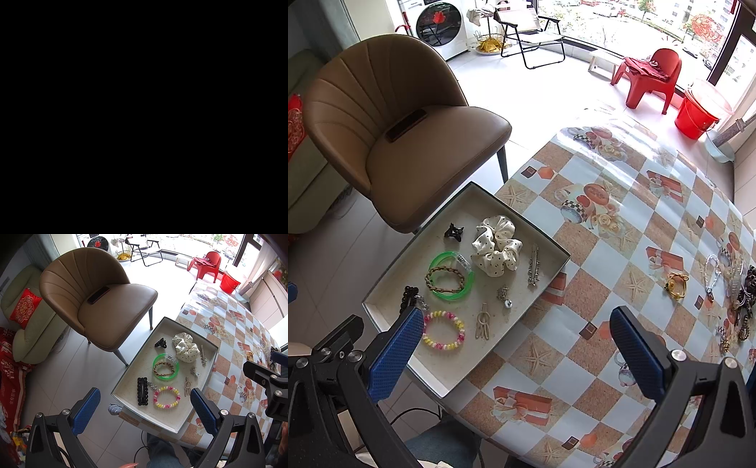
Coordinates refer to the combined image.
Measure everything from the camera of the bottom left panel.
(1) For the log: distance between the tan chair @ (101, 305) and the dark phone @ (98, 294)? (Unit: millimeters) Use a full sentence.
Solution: The straight-line distance between the tan chair @ (101, 305) and the dark phone @ (98, 294) is 111 millimeters.
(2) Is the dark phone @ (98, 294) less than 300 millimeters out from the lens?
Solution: nope
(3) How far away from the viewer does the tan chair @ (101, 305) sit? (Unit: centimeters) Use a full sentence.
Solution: The tan chair @ (101, 305) lies at roughly 56.1 centimeters from the camera.
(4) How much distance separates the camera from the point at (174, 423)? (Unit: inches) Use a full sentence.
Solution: Along the camera's viewing axis, the point at (174, 423) is 10.4 inches out.
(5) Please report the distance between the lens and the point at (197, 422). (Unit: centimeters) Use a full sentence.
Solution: Looking through the camera, the point at (197, 422) is about 26.5 centimeters away.
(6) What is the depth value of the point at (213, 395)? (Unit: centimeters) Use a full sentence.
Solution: The estimated depth of the point at (213, 395) from the camera is 28.8 centimeters.
